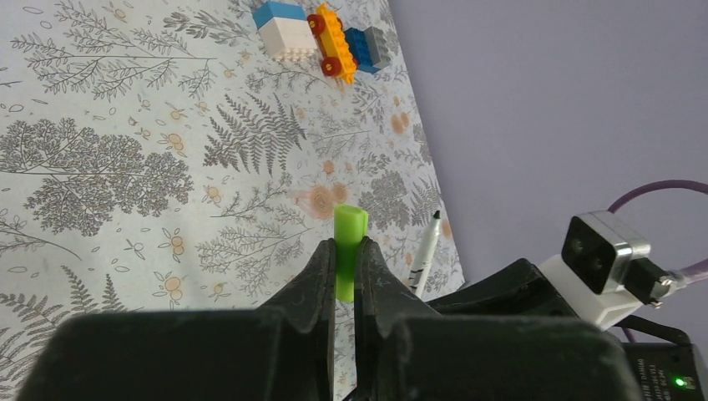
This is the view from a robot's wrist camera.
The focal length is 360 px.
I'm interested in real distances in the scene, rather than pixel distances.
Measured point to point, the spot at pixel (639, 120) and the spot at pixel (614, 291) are 502 mm apart.
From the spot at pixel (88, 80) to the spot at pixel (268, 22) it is 223 mm.
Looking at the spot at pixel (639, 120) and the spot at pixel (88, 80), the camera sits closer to the spot at pixel (88, 80).
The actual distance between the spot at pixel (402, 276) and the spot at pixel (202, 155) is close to 362 mm.
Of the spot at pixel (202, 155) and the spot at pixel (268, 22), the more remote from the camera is the spot at pixel (268, 22).
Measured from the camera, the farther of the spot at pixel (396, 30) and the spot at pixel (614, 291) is the spot at pixel (396, 30).
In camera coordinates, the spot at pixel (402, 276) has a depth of 582 mm.
